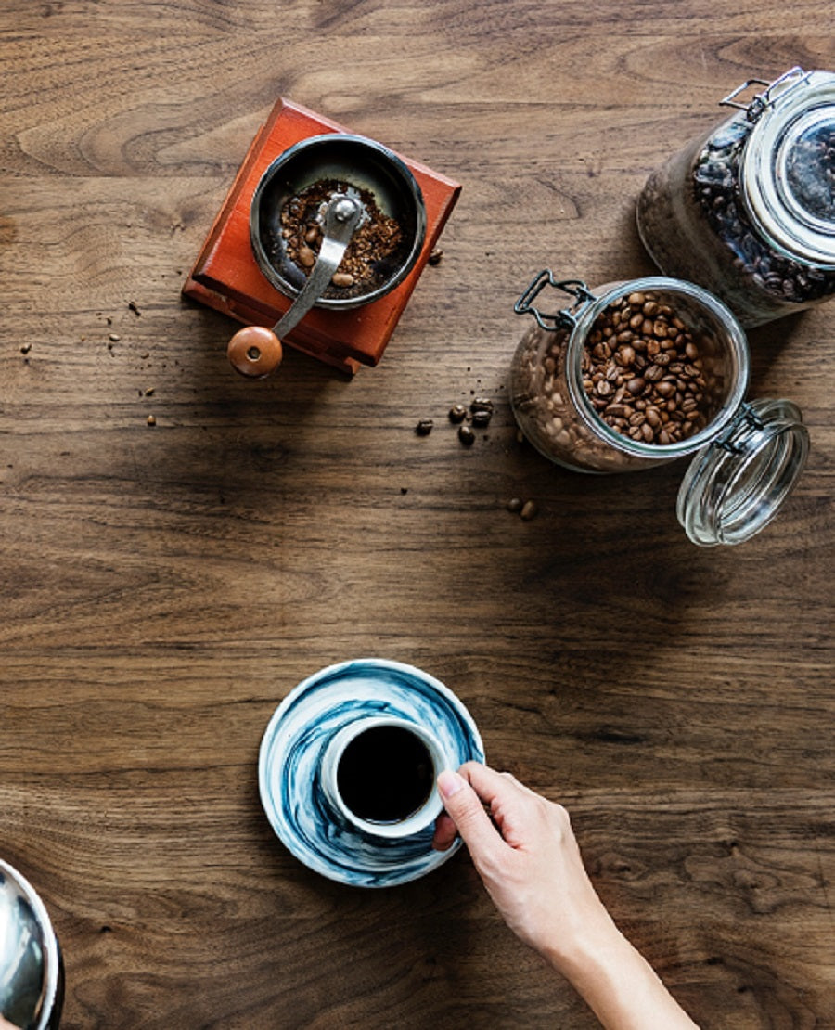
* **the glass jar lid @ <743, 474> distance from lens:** 0.91 m
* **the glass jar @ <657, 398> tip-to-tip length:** 0.19 m
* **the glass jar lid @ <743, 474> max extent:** 0.10 m
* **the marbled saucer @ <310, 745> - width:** 0.13 m
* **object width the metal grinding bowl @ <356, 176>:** 0.10 m
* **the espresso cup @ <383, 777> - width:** 0.08 m
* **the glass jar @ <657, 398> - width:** 0.12 m
